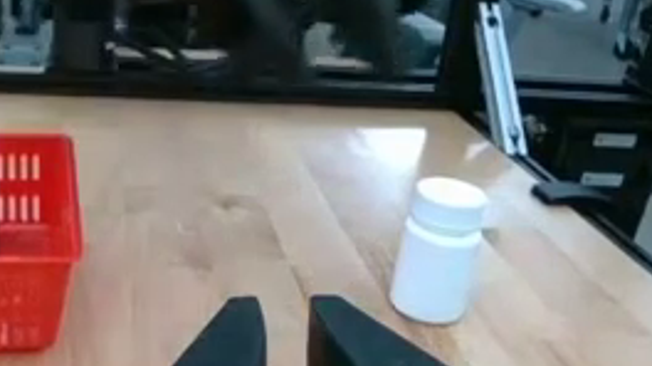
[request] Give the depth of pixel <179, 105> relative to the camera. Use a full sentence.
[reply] Pixel <179, 105> has a depth from the camera of 717 millimeters.
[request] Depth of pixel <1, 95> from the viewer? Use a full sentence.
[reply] The estimated depth of pixel <1, 95> from the camera is 683 millimeters.
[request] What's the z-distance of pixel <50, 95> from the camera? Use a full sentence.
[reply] Pixel <50, 95> has a depth from the camera of 698 millimeters.
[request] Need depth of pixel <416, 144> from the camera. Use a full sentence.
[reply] The distance from the camera to pixel <416, 144> is 701 millimeters.
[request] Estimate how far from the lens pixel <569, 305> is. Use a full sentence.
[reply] The estimated depth of pixel <569, 305> from the camera is 482 millimeters.
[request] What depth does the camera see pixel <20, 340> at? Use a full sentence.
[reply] The picture puts pixel <20, 340> at a depth of 352 millimeters.
